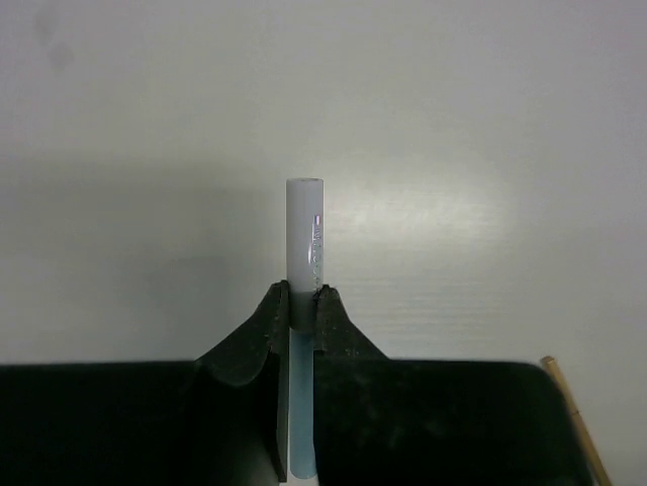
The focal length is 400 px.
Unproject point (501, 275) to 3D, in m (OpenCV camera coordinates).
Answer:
(0.112, 0.021, 0.254)

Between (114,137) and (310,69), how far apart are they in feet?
0.391

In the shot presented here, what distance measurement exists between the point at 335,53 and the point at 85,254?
186mm

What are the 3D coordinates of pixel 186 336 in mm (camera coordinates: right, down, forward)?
(-83, 55, 233)

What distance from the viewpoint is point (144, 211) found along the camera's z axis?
227mm

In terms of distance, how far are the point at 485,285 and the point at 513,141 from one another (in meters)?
0.093

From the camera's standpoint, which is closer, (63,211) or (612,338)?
(63,211)

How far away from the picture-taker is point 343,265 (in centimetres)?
24.1

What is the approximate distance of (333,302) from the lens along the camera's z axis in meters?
0.123

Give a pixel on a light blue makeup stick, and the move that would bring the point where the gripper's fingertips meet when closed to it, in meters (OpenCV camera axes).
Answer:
(304, 238), offset (-0.001, -0.020, -0.011)

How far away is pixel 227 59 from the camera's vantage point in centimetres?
22.8

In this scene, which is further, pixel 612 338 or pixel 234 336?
pixel 612 338

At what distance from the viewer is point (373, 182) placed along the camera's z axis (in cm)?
24.1

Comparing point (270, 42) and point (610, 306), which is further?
point (610, 306)

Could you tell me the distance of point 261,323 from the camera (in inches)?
4.07

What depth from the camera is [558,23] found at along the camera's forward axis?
24.9 cm

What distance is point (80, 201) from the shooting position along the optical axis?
22.2 centimetres

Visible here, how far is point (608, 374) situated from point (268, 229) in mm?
248
